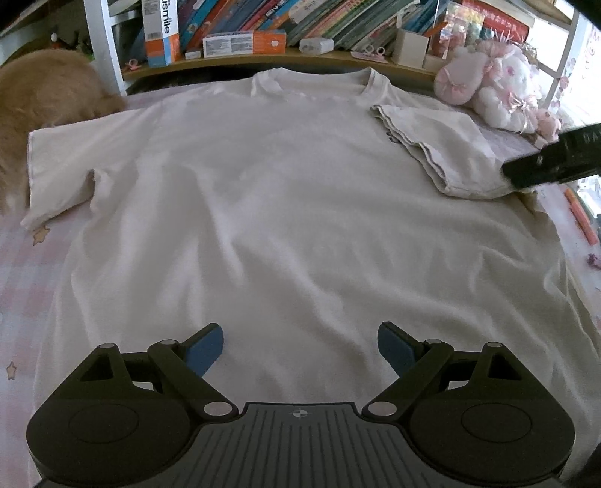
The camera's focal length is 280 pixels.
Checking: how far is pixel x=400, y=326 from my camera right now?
16.4 centimetres from the camera.
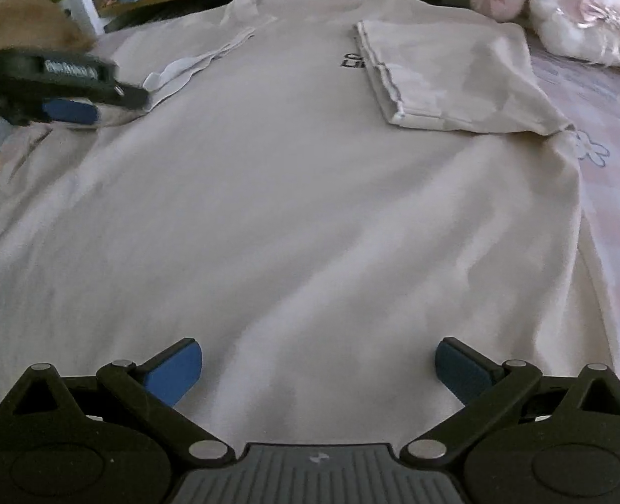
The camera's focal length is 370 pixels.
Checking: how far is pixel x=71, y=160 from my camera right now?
26.1 centimetres from the camera.
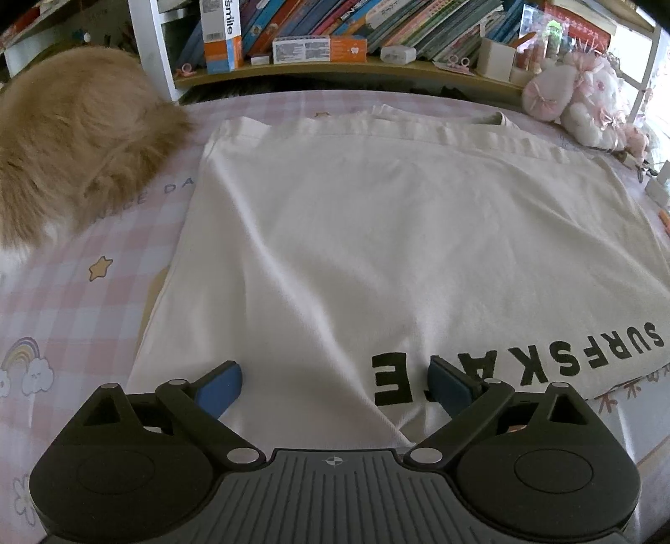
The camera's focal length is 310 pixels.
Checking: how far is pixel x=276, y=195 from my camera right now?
23.2 centimetres from the camera.
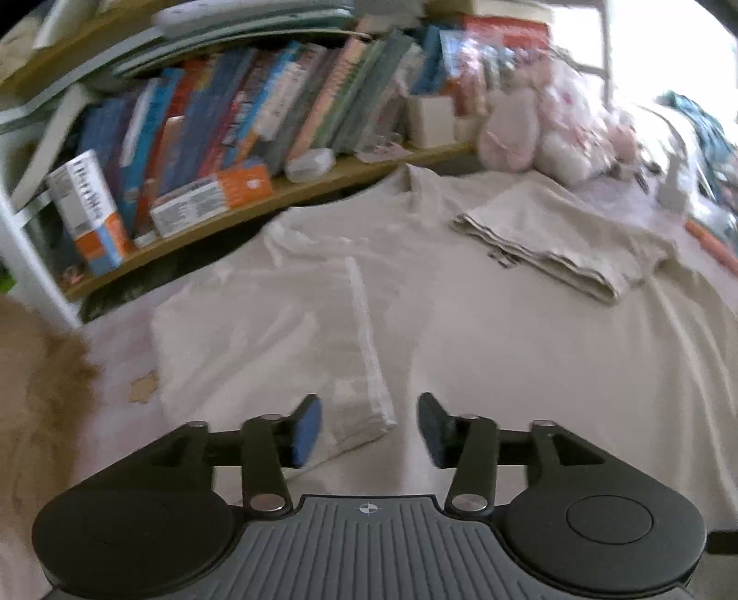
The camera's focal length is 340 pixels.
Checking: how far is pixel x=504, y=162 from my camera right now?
40.4 centimetres from the camera.
